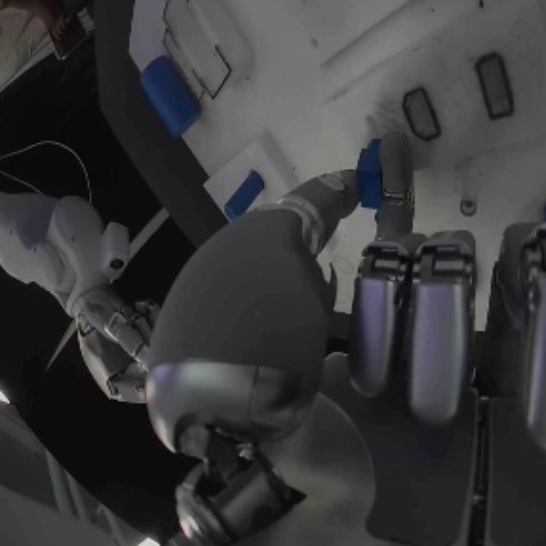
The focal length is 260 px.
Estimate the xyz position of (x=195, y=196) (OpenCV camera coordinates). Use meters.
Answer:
(-0.129, -0.093, 0.411)

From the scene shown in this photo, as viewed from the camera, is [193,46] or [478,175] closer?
[478,175]

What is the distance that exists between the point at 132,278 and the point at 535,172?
124.2cm

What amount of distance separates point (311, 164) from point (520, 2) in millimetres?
154

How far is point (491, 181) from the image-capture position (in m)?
0.097

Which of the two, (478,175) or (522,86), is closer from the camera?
(522,86)

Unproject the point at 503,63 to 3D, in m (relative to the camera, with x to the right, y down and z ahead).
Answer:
(0.084, -0.061, 0.056)

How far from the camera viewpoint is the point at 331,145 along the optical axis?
0.514ft

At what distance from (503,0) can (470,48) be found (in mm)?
21

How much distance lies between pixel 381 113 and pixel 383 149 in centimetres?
1.7

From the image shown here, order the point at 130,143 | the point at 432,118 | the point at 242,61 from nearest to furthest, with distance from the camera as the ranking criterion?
the point at 432,118 → the point at 242,61 → the point at 130,143

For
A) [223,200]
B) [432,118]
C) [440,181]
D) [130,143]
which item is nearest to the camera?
[432,118]

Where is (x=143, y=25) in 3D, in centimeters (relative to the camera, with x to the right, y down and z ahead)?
(-14.6, -18.5, 20.2)

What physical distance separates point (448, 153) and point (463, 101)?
0.080 ft

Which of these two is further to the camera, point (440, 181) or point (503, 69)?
point (440, 181)

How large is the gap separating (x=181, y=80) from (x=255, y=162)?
99mm

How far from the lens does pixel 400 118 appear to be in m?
0.105

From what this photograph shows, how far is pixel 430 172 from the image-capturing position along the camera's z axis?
0.120 meters

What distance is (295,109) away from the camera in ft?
0.513

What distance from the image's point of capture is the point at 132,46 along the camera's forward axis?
24.0 cm

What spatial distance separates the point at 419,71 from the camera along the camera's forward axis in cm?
8.3

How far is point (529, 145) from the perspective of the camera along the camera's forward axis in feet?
0.234

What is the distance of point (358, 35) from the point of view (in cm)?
9.0
